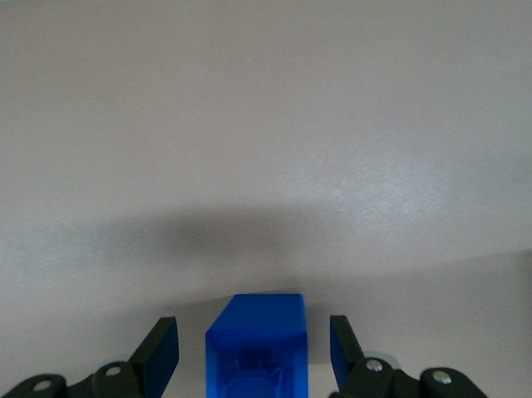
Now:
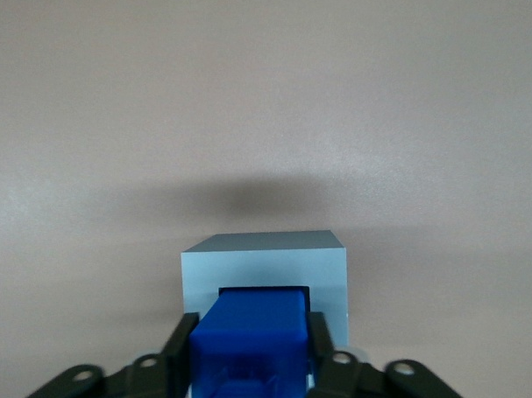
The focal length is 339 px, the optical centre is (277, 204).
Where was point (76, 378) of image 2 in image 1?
on the gripper
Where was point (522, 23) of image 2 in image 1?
out of view
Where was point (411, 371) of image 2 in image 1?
on the gripper
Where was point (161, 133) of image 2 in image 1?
[480, 128]
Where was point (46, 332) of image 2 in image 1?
hidden
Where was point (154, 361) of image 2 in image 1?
on the gripper
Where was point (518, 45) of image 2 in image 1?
out of view
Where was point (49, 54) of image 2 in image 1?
[329, 45]
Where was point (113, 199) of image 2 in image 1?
[427, 214]
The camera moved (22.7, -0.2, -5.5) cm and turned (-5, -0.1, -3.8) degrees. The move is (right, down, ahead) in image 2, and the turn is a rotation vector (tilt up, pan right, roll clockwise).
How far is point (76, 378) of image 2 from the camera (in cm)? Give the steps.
In image 1: it moves with the camera, so can't triangulate
Depth by eye ≈ 9.8 cm
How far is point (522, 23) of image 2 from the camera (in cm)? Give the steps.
In image 1: out of view, so can't triangulate
Depth by eye ≈ 25.1 cm
